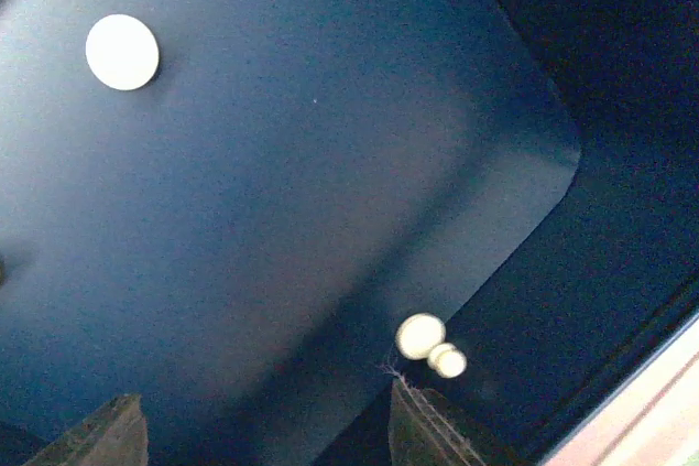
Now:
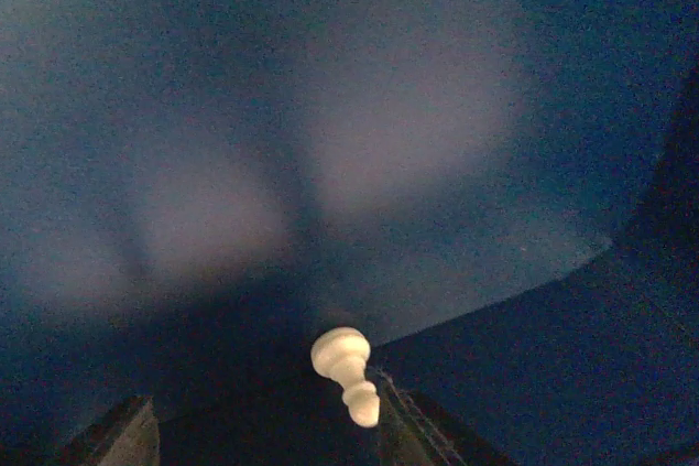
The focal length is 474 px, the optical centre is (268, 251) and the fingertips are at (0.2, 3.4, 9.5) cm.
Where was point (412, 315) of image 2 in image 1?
[467, 279]
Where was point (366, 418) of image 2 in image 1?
[450, 369]
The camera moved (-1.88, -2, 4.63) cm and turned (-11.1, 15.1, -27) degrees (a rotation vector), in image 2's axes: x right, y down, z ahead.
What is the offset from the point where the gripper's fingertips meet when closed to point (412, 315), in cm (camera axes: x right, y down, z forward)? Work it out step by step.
Match in image 1: (467, 279)
Lens distortion: small
Without the rotation = (467, 279) rotated by (11.1, -15.1, 27) degrees = (324, 244)
Shift in x = 324 - 412 = -88 px
Pixels from centre = 324 - 268 = 56 px
Depth = (focal length × move right - pixels from centre × move ahead) / shift = (474 × (-1.88) - 56 × 4.63) / (-88) = (-891.12 - 259.28) / (-88) = -1150.4 / (-88) = 13.1 cm
Right of the camera = (x - centre x) × depth / focal length = (412 - 268) × 13.1 / 474 = 4.0 cm
Down from the camera = (y - centre y) × depth / focal length = (315 - 251) × 13.1 / 474 = 1.8 cm
From the fingertips = (right, down, depth) - fingertips = (4.0, 1.8, 13.1) - (0.2, 3.4, 9.5) = (3.8, -1.6, 3.6) cm
Between the fingers? no
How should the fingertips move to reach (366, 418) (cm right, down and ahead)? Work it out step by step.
Match in image 1: (450, 369)
Lens distortion: small
Without the rotation = (450, 369) rotated by (11.1, -15.1, 27) degrees = (271, 310)
Shift in y = 310 - 418 = -108 px
Pixels from centre = 310 - 251 = 59 px
Depth = (focal length × move down - pixels from centre × move ahead) / shift = (474 × (-2) - 59 × 4.63) / (-108) = (-948 - 273.17) / (-108) = -1221.17 / (-108) = 11.3 cm
Right of the camera = (x - centre x) × depth / focal length = (366 - 268) × 11.3 / 474 = 2.3 cm
Down from the camera = (y - centre y) × depth / focal length = (418 - 251) × 11.3 / 474 = 4.0 cm
From the fingertips = (right, down, depth) - fingertips = (2.3, 4.0, 11.3) - (0.2, 3.4, 9.5) = (2.1, 0.6, 1.8) cm
Between the fingers? maybe
